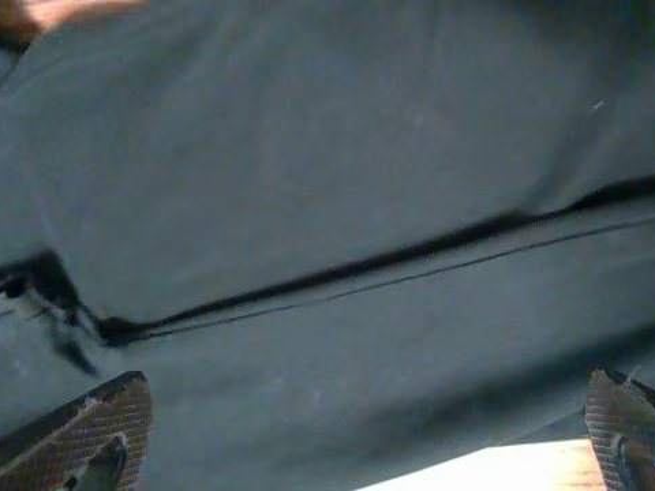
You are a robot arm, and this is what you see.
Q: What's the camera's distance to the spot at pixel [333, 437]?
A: 10.8 in.
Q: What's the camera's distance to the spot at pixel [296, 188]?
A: 8.9 in.
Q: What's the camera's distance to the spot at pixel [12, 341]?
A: 11.3 in.
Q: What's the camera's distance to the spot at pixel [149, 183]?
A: 9.4 in.
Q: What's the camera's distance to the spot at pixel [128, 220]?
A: 9.8 in.
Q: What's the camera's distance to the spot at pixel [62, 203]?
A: 9.9 in.
